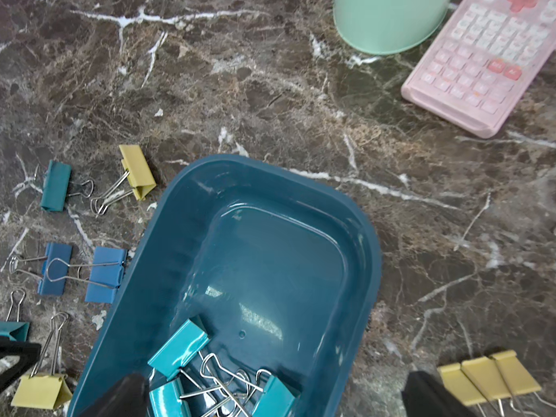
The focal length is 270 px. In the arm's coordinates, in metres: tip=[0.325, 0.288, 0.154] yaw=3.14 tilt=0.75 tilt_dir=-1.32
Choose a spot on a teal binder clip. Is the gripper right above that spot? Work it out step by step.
Teal binder clip: pixel (275, 403)
Going straight down, the gripper lands at: (309, 345)
Error right in the image ≈ -0.025 m
Error up in the image ≈ -0.037 m
Image right, in the arm's axes = (cos(yaw), sin(yaw)) = (cos(3.14), sin(3.14)) = (-1.000, 0.002)
Image up, in the arm's axes = (-sin(yaw), cos(yaw)) = (-0.002, -1.000)
Move = error right · image right + error up · image up = -0.025 · (-1.000, 0.002) + (-0.037) · (-0.002, -1.000) = (0.025, 0.037) m
New position = tip + move = (0.325, 0.288) + (0.025, 0.037) = (0.350, 0.325) m
Length of the move = √(0.025² + 0.037²) = 0.045 m
Lined up (within 0.02 m)? 0.045 ≥ 0.02, so no
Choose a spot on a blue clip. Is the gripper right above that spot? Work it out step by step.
Blue clip: pixel (189, 339)
Going straight down, the gripper lands at: (309, 345)
Error right in the image ≈ -0.100 m
Error up in the image ≈ 0.003 m
Image right, in the arm's axes = (cos(yaw), sin(yaw)) = (cos(3.14), sin(3.14)) = (-1.000, 0.002)
Image up, in the arm's axes = (-sin(yaw), cos(yaw)) = (-0.002, -1.000)
Move = error right · image right + error up · image up = -0.100 · (-1.000, 0.002) + 0.003 · (-0.002, -1.000) = (0.100, -0.003) m
New position = tip + move = (0.325, 0.288) + (0.100, -0.003) = (0.425, 0.285) m
Length of the move = √(0.100² + (-0.003)²) = 0.100 m
Lined up (within 0.02 m)? 0.100 ≥ 0.02, so no
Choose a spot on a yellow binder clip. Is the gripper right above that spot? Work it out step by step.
Yellow binder clip: pixel (42, 391)
Going straight down, the gripper lands at: (309, 345)
Error right in the image ≈ -0.252 m
Error up in the image ≈ -0.044 m
Image right, in the arm's axes = (cos(yaw), sin(yaw)) = (cos(3.14), sin(3.14)) = (-1.000, 0.002)
Image up, in the arm's axes = (-sin(yaw), cos(yaw)) = (-0.002, -1.000)
Move = error right · image right + error up · image up = -0.252 · (-1.000, 0.002) + (-0.044) · (-0.002, -1.000) = (0.252, 0.043) m
New position = tip + move = (0.325, 0.288) + (0.252, 0.043) = (0.577, 0.331) m
Length of the move = √(0.252² + 0.043²) = 0.256 m
Lined up (within 0.02 m)? 0.256 ≥ 0.02, so no
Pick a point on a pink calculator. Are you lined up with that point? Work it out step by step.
Pink calculator: pixel (496, 42)
Going straight down, the gripper lands at: (309, 345)
Error right in the image ≈ 0.160 m
Error up in the image ≈ 0.224 m
Image right, in the arm's axes = (cos(yaw), sin(yaw)) = (cos(3.14), sin(3.14)) = (-1.000, 0.002)
Image up, in the arm's axes = (-sin(yaw), cos(yaw)) = (-0.002, -1.000)
Move = error right · image right + error up · image up = 0.160 · (-1.000, 0.002) + 0.224 · (-0.002, -1.000) = (-0.160, -0.224) m
New position = tip + move = (0.325, 0.288) + (-0.160, -0.224) = (0.165, 0.064) m
Length of the move = √((-0.160)² + (-0.224)²) = 0.275 m
Lined up (within 0.02 m)? 0.275 ≥ 0.02, so no
